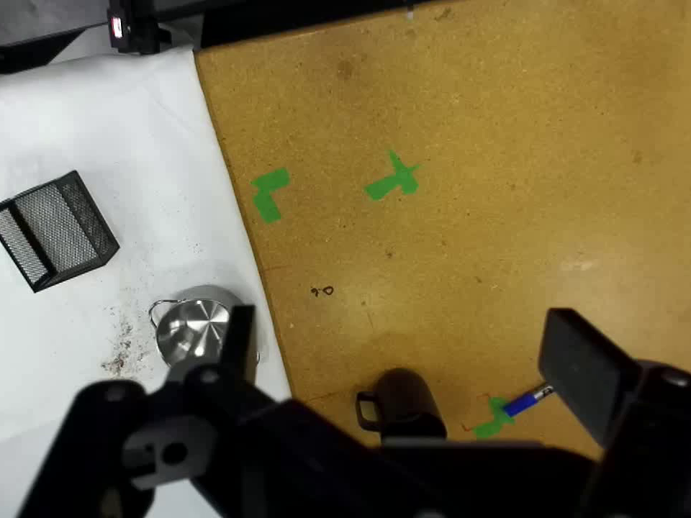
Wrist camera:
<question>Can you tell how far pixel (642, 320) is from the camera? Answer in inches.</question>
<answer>30.1 in</answer>
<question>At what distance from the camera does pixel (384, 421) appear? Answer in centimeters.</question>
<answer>65.4 cm</answer>
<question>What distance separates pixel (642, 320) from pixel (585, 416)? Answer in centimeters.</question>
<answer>71.3 cm</answer>
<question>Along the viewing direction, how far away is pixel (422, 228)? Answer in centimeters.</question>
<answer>68.3 cm</answer>
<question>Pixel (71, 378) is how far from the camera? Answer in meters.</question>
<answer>0.703 m</answer>
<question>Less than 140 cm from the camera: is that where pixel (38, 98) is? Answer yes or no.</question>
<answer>yes</answer>
